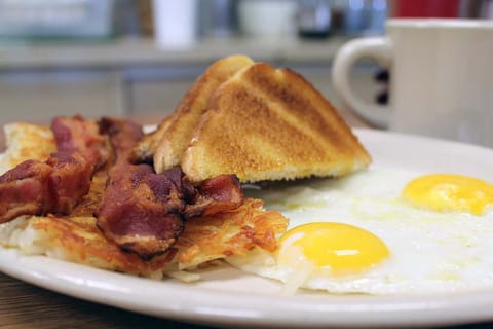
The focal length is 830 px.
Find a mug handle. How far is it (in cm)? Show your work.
Pixel: (344, 70)
Edge pixels: (357, 39), (367, 120)
Size in the image = √((367 − 357)² + (120 − 39)²) = 82 px
True size ≈ 5.7 cm
Depth = focal length × true size / size in the image = 830 × 5.7 / 82 = 57.7 cm
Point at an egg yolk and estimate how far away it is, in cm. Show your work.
Pixel: (337, 246)
Edge pixels: (282, 236), (387, 255)
Size in the image = √((387 − 282)² + (255 − 236)²) = 107 px
True size ≈ 4.6 cm
Depth = focal length × true size / size in the image = 830 × 4.6 / 107 = 35.7 cm
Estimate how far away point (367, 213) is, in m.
0.406
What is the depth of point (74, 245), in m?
0.330
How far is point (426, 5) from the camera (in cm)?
72.8
